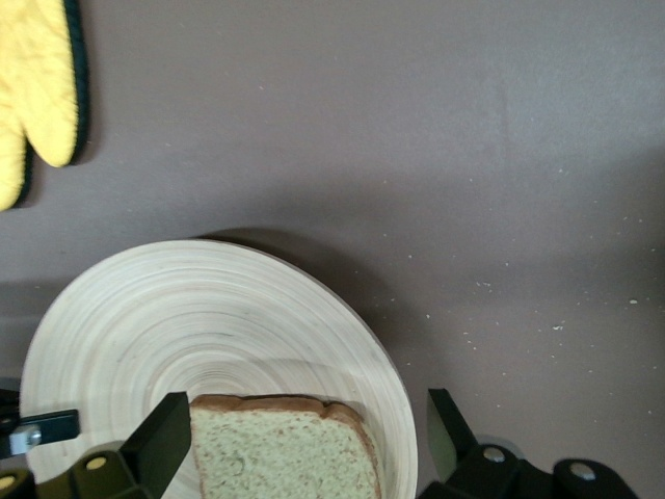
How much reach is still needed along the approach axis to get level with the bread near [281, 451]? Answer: 0.117 m.
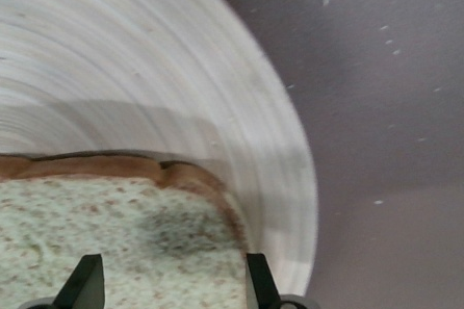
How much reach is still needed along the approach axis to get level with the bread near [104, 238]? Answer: 0.023 m.
